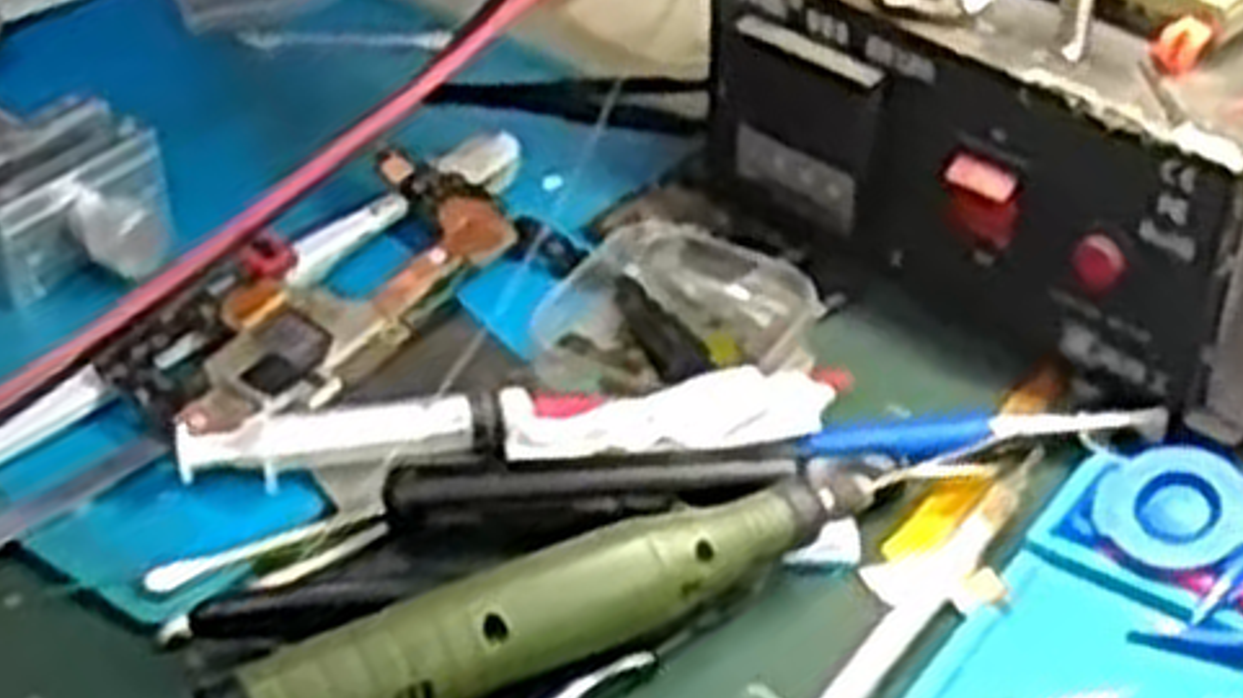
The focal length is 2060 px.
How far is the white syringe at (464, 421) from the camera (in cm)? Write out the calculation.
Edges: (176, 458), (833, 401)
True span ≈ 16.2 cm
Span in pixels = √((833 - 176)² + (458 - 401)²) = 659 px
Depth = focal length × true span / span in pixels = 2060 × 16.2 / 659 = 50.6 cm
